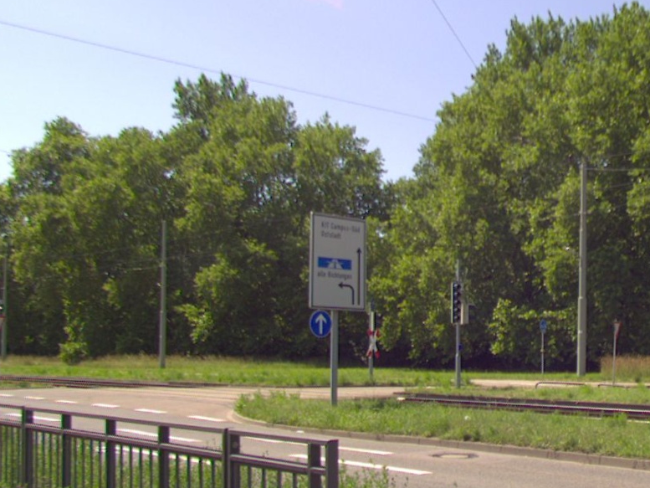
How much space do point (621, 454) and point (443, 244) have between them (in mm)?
42470

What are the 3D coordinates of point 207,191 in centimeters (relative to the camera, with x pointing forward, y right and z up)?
(7326, -929, 407)

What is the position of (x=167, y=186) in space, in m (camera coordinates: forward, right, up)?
(81.57, -13.78, 4.86)

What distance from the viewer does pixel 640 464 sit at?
1113 centimetres

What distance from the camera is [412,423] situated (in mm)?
15964

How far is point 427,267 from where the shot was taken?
53141 mm

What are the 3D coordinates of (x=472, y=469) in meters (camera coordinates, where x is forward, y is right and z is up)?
(11.33, 2.02, -3.04)

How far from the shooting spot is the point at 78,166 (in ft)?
283

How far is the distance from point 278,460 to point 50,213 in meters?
69.7

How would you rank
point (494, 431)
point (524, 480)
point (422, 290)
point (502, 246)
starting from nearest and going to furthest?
point (524, 480), point (494, 431), point (502, 246), point (422, 290)

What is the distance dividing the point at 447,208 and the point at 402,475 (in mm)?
45503

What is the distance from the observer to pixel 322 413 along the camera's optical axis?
1827 cm

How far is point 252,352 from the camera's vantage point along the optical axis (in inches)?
2794

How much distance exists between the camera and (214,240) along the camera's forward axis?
73.5m

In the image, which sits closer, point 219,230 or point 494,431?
point 494,431

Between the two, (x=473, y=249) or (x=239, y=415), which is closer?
(x=239, y=415)

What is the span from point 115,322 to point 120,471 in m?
71.6

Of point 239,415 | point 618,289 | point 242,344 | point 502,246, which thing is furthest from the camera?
point 242,344

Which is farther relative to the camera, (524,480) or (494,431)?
(494,431)

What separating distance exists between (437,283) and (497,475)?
42.2 meters

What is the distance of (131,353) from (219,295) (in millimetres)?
10439

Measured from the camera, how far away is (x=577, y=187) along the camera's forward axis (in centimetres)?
4483

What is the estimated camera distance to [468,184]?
5457cm
